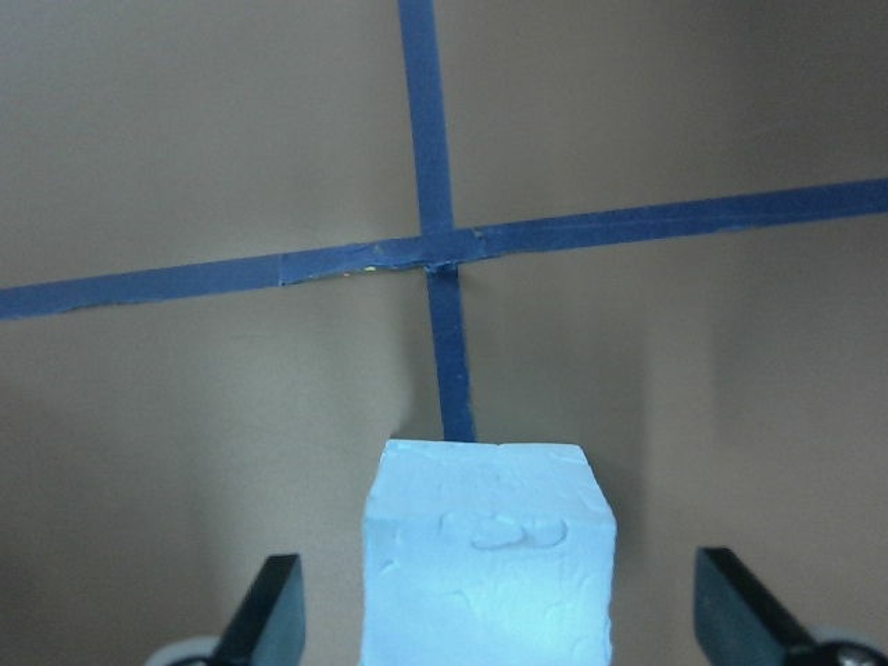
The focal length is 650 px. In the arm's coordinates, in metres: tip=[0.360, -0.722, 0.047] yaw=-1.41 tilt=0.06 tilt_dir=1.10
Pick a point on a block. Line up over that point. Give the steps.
Block: pixel (489, 537)
Where the gripper would land: (494, 565)
Offset right in the picture ≈ -0.001 m
Offset up in the picture ≈ 0.013 m
Picture right, in the arm's axes = (cos(yaw), sin(yaw)) = (cos(-1.41), sin(-1.41)) = (0.160, -0.987)
Picture up, in the arm's axes = (-sin(yaw), cos(yaw)) = (0.987, 0.160)
Move = offset right · picture right + offset up · picture up = -0.001 · (0.160, -0.987) + 0.013 · (0.987, 0.160) = (0.013, 0.003) m
Target = tip + move = (0.360, -0.722) + (0.013, 0.003) = (0.373, -0.719) m
Length of the move = √(0.013² + 0.003²) = 0.013 m
Lined up before the move (within 0.02 m)? 0.013 < 0.02, so yes
